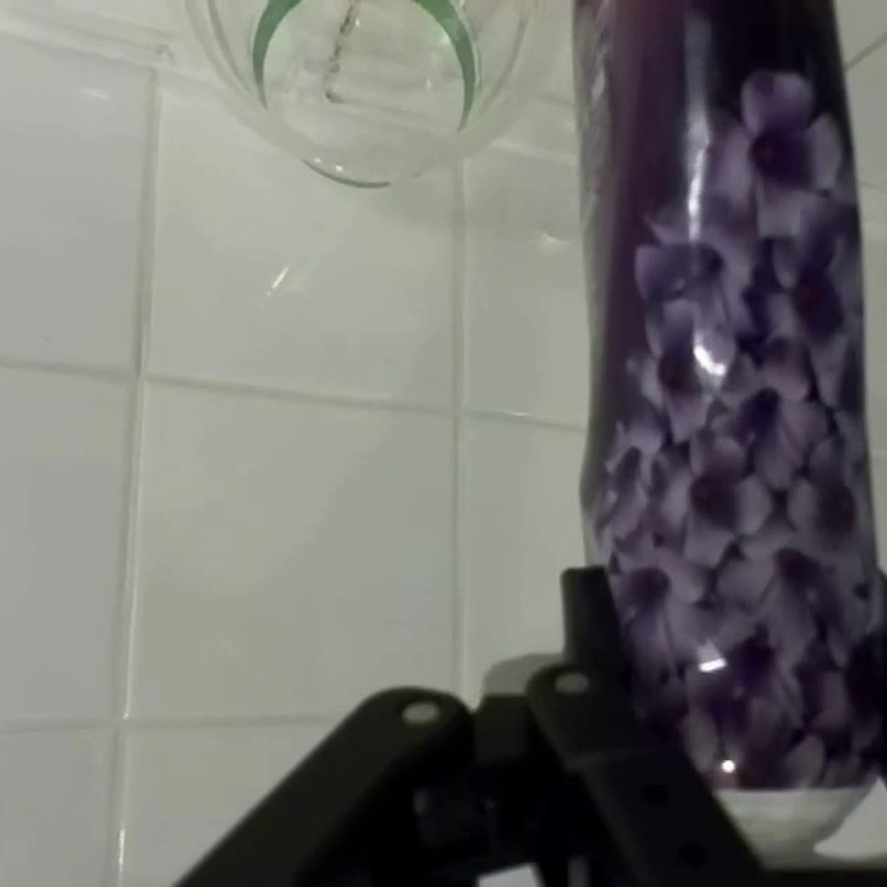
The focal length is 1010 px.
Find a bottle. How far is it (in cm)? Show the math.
Position in the image: (728, 464)
Endpoints: (591, 433), (862, 417)
Size in the image = √((862 - 591)² + (433 - 417)²) = 271 px
Physical size ≈ 3.9 cm
Distance = focal length × physical size / size in the image = 1010 × 3.9 / 271 = 14.5 cm
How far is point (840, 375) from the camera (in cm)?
14.1
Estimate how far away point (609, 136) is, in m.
0.149
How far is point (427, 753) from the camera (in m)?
0.111
